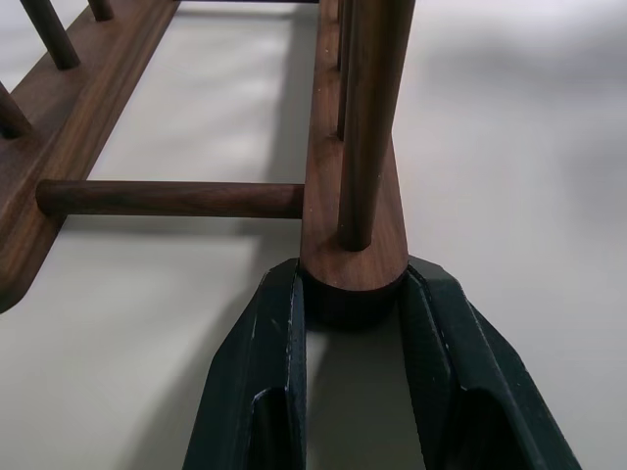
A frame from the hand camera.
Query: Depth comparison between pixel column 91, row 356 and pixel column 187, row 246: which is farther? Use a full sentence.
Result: Of pixel column 91, row 356 and pixel column 187, row 246, the one sitting further away is pixel column 187, row 246.
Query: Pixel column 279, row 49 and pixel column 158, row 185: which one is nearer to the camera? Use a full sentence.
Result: From the camera's viewpoint, the closer of pixel column 279, row 49 and pixel column 158, row 185 is pixel column 158, row 185.
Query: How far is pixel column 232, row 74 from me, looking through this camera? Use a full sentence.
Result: From the viewpoint of this photo, pixel column 232, row 74 is 16.9 centimeters away.
